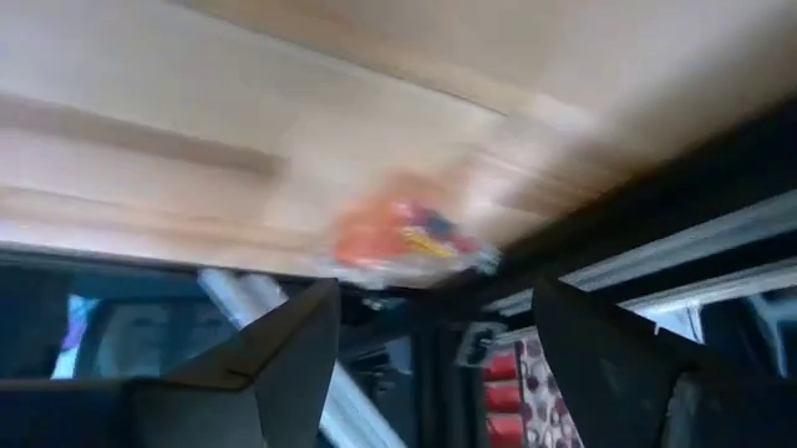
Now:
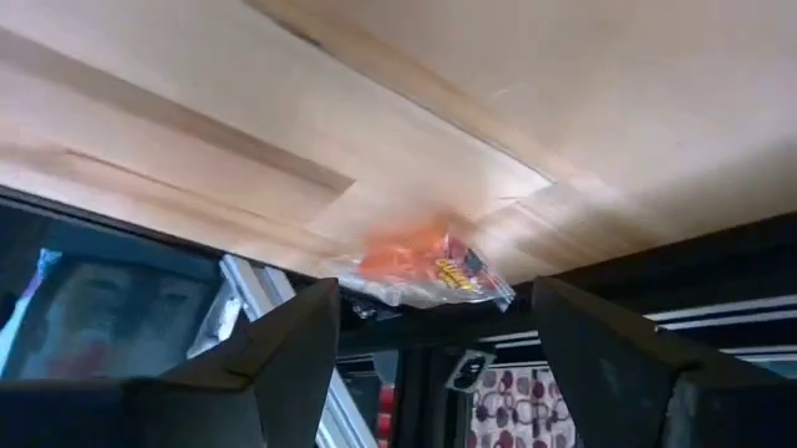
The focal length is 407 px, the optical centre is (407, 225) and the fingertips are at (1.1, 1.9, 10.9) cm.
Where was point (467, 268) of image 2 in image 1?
[436, 232]
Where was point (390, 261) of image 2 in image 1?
[358, 241]
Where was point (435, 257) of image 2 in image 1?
[399, 226]
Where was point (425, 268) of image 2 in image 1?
[392, 240]
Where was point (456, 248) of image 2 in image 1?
[419, 212]
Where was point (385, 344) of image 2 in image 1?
[395, 332]
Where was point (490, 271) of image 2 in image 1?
[464, 233]
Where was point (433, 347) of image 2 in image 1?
[440, 327]
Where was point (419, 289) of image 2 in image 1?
[395, 265]
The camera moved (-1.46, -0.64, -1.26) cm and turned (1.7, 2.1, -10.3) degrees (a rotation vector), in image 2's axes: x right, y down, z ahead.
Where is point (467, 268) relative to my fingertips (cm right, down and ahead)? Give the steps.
Same point in image 1: (436, 232)
Lens distortion: small
With the camera's turn undone = (436, 232) rotated by (-1.7, -2.1, 10.3) degrees = (418, 248)
Parallax in x = 418 - 467 = -49 px
Pixels from centre = 418 - 407 = 11 px
Depth = (focal length · move right - pixels from centre · move ahead) / parallax = (407 · (-1.46) - 11 · (-1.26)) / (-49) = (-594.22 - (-13.86)) / (-49) = -580.36 / (-49) = 11.8 cm
Right of the camera = (x - centre x) · depth / focal length = (467 - 407) · 11.8 / 407 = 1.7 cm
Down from the camera = (y - centre y) · depth / focal length = (268 - 225) · 11.8 / 407 = 1.2 cm
Offset = (right, down, depth) - fingertips = (1.7, 1.2, 11.8) - (1.1, 1.9, 10.9) = (0.6, -0.7, 0.9) cm
Between the fingers? maybe
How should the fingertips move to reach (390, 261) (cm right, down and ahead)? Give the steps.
Same point in image 1: (358, 241)
Lens distortion: small
With the camera's turn undone = (358, 241) rotated by (-1.7, -2.1, 10.3) degrees = (340, 243)
Parallax in x = 340 - 390 = -50 px
Pixels from centre = 340 - 407 = -67 px
Depth = (focal length · move right - pixels from centre · move ahead) / parallax = (407 · (-1.46) - (-67) · (-1.26)) / (-50) = (-594.22 - 84.42) / (-50) = -678.64 / (-50) = 13.6 cm
Right of the camera = (x - centre x) · depth / focal length = (390 - 407) · 13.6 / 407 = -0.6 cm
Down from the camera = (y - centre y) · depth / focal length = (261 - 225) · 13.6 / 407 = 1.2 cm
Offset = (right, down, depth) - fingertips = (-0.6, 1.2, 13.6) - (1.1, 1.9, 10.9) = (-1.7, -0.7, 2.7) cm
Between the fingers? no
